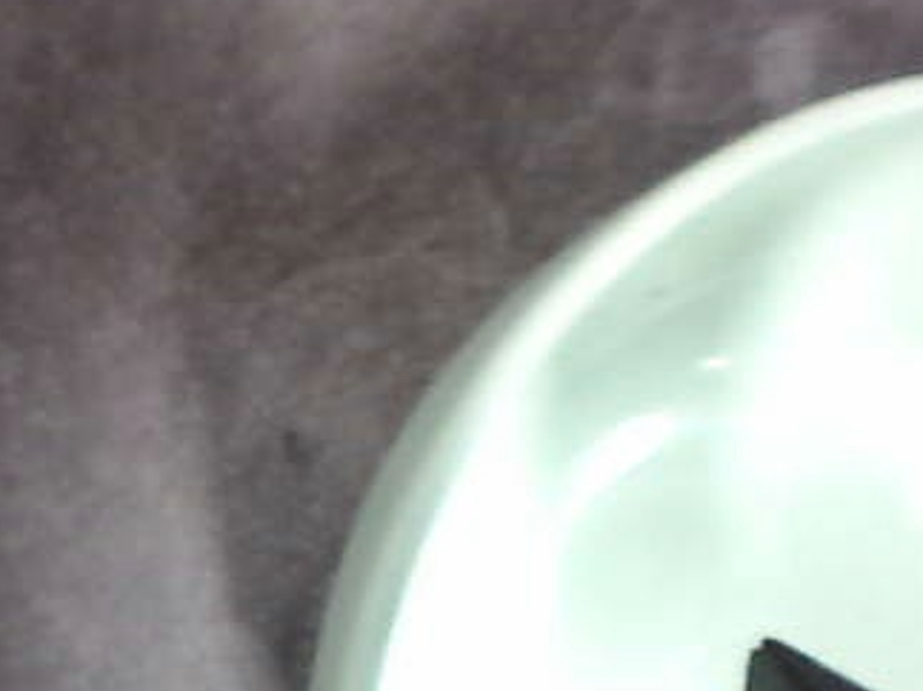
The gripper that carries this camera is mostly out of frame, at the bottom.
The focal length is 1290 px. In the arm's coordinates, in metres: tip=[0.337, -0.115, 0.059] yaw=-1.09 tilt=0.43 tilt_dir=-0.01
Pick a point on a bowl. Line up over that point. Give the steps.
Bowl: at (710, 543)
Spot straight below the gripper: (283, 684)
Offset right in the image ≈ 0.067 m
Offset up in the image ≈ 0.007 m
Image right, in the arm's axes = (cos(yaw), sin(yaw)) = (cos(-1.09), sin(-1.09)) = (0.462, -0.887)
Image up, in the arm's axes = (-sin(yaw), cos(yaw)) = (0.887, 0.462)
Move = offset right * image right + offset up * image up = 0.067 * (0.462, -0.887) + 0.007 * (0.887, 0.462) = (0.037, -0.056) m
New position = tip + move = (0.337, -0.115) + (0.037, -0.056) = (0.374, -0.171) m
Distance to move = sqrt(0.037^2 + (-0.056)^2) = 0.067 m
Already lined up (within 0.02 m)? 0.067 >= 0.02, so no
